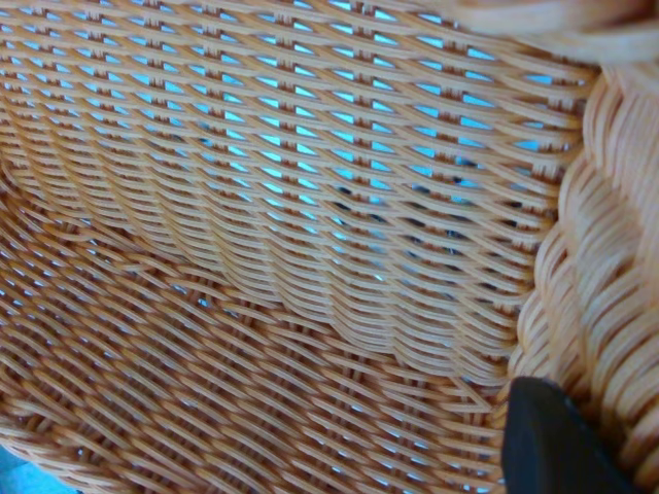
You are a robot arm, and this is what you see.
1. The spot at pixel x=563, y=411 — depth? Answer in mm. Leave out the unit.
106
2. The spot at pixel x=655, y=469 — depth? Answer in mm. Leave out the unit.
91
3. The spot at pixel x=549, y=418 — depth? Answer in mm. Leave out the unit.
104
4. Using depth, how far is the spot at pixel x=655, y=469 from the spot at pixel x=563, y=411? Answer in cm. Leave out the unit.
1.7
